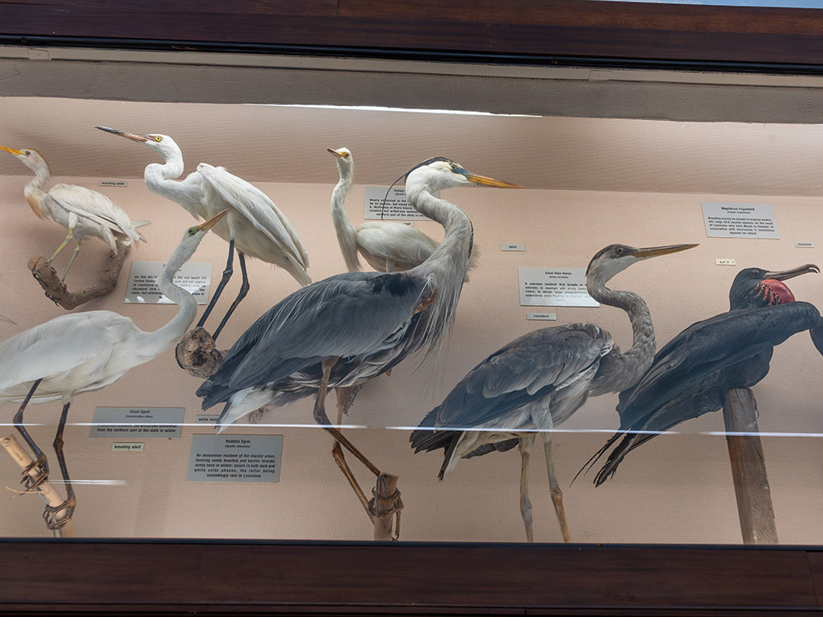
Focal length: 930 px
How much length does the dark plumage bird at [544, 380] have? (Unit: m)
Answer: about 0.76 metres
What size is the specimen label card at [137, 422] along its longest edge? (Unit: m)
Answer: about 0.19 metres
